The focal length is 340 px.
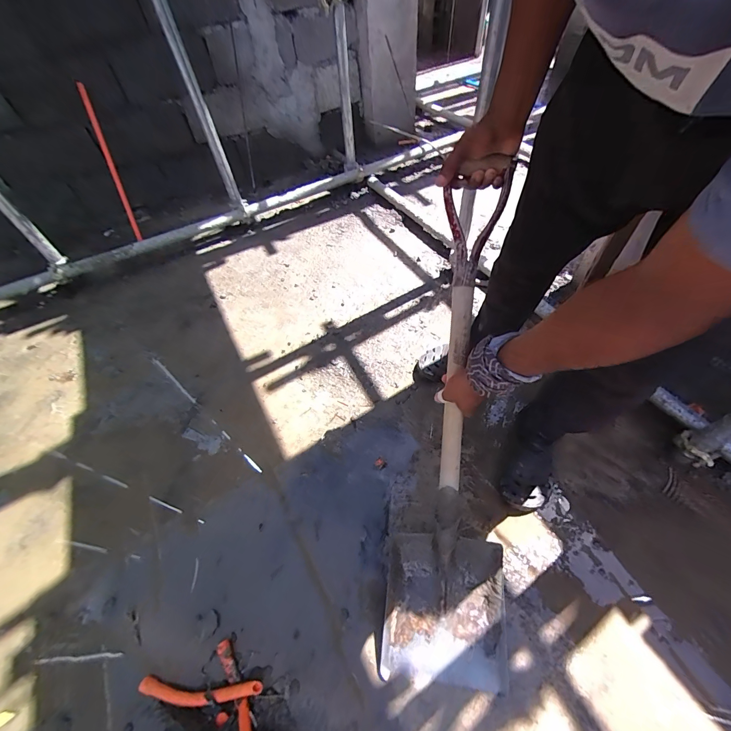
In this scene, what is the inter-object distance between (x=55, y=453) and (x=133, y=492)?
29.8 cm

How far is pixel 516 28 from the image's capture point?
17.81 inches

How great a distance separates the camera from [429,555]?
0.73 meters

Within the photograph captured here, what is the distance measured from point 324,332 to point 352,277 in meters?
0.32

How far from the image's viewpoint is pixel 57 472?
0.98 meters

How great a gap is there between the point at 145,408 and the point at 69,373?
36.1 centimetres

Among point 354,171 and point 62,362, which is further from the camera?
point 354,171

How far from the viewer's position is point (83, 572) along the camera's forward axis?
2.675 feet

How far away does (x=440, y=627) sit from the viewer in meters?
0.70

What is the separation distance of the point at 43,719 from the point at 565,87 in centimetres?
142.5

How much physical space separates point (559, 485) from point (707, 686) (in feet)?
1.33

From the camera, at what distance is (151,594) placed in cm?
78.3

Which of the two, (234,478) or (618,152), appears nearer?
(618,152)

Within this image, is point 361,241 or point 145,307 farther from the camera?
point 361,241

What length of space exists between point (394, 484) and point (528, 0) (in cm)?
93.0

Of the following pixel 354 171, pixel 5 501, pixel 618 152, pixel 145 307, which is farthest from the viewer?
pixel 354 171

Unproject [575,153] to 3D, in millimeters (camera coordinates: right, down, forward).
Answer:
(293, -296, 472)

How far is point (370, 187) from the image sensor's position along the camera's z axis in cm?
187.6

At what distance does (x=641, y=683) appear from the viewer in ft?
2.12

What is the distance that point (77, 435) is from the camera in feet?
3.39

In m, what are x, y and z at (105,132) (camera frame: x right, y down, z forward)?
(-1.435, -1.288, 1.870)

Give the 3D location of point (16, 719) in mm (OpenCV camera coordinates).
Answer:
(-685, 696, 666)

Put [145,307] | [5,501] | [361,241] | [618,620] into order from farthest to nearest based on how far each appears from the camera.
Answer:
[361,241]
[145,307]
[5,501]
[618,620]
